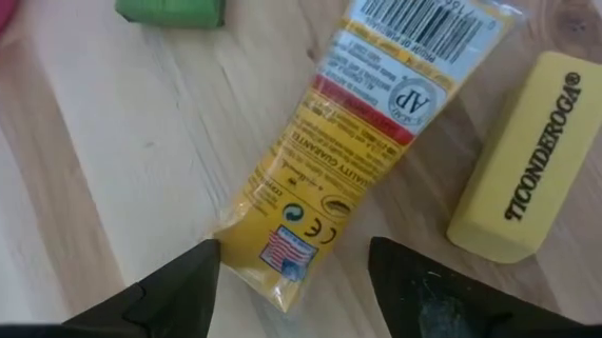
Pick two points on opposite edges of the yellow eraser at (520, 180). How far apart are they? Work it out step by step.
Real span ~ 5.7 cm
Endpoints: (482, 256), (581, 59)
Apparent span = sqrt((581 - 482)**2 + (256 - 59)**2) = 220 px
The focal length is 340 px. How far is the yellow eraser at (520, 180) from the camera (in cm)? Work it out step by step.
Distance = focal length * real span / apparent span = 340 * 5.7 / 220 = 8.8 cm
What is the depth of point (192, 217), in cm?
11.7
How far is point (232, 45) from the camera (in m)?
0.115
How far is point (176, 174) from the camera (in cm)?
11.8
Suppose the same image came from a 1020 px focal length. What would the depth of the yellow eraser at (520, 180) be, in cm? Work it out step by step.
Distance = focal length * real span / apparent span = 1020 * 5.7 / 220 = 26.4 cm
